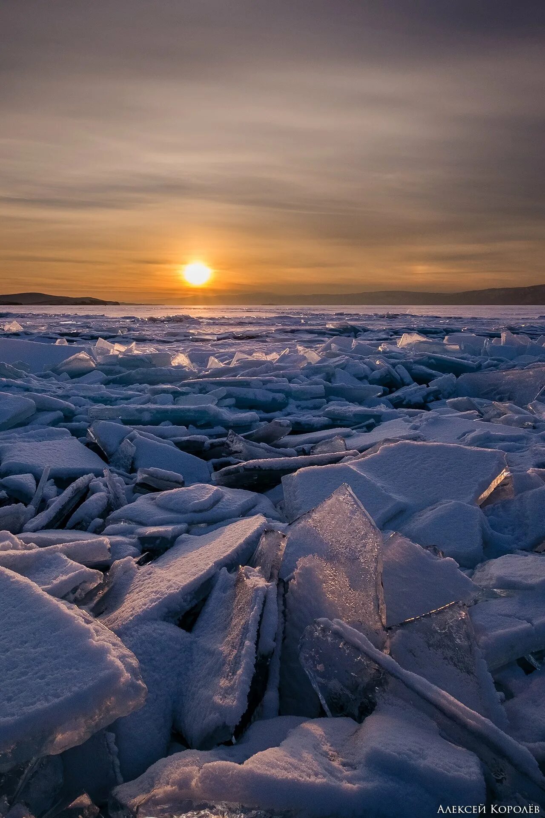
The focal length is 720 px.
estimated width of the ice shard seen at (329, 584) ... 0.28 m
